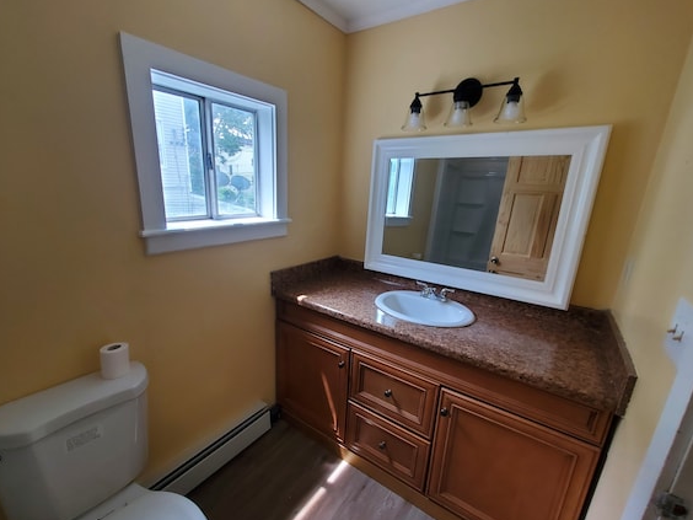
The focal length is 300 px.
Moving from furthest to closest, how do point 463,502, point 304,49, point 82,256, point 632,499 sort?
point 304,49, point 463,502, point 82,256, point 632,499

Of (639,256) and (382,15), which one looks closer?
(639,256)

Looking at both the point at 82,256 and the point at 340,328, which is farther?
the point at 340,328

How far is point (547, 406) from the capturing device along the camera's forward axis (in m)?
1.00

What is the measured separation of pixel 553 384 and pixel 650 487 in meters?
0.37

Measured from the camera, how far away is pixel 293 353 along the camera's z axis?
1674 mm

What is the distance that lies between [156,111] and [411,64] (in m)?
1.23

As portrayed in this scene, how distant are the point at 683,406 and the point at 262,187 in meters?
1.59

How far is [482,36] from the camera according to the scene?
1419 mm

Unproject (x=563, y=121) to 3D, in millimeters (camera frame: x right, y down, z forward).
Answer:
(898, -571, 1302)

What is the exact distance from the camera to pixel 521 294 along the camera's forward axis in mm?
1432

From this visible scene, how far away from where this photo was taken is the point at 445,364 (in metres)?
1.17

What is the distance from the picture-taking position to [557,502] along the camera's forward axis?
3.35 feet

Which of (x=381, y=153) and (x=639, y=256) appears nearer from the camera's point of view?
(x=639, y=256)

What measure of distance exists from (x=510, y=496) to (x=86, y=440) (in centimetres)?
146

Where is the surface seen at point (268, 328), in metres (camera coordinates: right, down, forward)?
(-0.44, 0.39, 1.69)

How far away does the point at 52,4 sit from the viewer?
2.78ft

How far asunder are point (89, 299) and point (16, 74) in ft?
2.15

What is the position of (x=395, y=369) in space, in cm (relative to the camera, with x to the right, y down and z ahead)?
(21, 47, 130)

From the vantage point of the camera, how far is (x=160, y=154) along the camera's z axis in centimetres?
119

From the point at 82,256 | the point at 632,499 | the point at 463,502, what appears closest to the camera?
the point at 632,499

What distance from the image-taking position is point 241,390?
1607 mm

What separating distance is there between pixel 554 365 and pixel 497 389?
0.67ft
